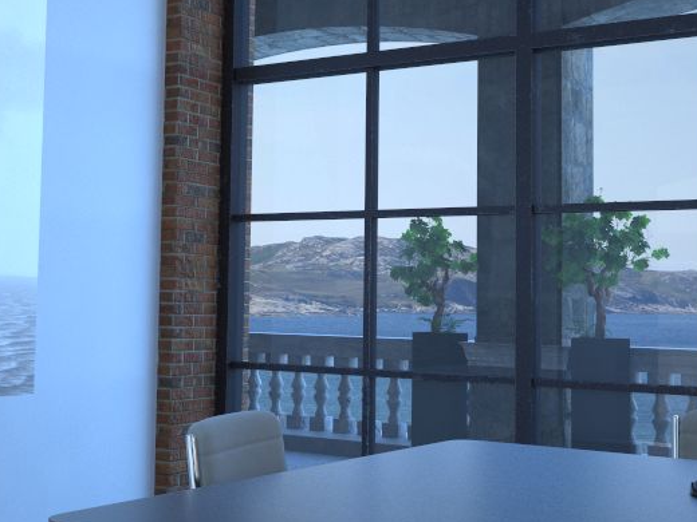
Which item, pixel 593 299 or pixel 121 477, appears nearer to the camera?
pixel 593 299

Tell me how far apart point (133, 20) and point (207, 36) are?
1.77 ft

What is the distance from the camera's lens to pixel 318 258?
6.50 metres

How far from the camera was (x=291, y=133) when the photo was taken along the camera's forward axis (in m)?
6.62

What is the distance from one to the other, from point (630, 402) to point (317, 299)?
1.74 metres

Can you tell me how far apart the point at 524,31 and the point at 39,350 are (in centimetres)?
283

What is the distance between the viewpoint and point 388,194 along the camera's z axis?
6.30 meters

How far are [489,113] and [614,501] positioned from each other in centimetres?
370

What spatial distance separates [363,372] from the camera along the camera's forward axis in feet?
20.6

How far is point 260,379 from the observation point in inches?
262

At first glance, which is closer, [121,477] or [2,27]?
[2,27]

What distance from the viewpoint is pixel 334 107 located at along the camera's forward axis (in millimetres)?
6485

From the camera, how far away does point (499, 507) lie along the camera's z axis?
2409 millimetres

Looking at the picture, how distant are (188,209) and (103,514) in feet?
14.5

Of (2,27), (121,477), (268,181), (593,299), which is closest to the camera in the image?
(2,27)

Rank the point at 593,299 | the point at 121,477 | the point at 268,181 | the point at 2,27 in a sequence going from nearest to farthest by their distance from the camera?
the point at 2,27
the point at 593,299
the point at 121,477
the point at 268,181

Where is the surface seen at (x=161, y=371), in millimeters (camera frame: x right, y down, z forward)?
(-1012, 600, 6393)

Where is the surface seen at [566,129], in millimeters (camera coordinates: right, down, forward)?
(1041, -638, 5843)

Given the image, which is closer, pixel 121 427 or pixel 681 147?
pixel 681 147

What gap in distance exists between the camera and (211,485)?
108 inches

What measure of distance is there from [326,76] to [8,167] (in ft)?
6.28

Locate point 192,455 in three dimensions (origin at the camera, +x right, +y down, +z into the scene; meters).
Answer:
(-0.36, 0.45, 2.73)

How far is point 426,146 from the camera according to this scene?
6205mm
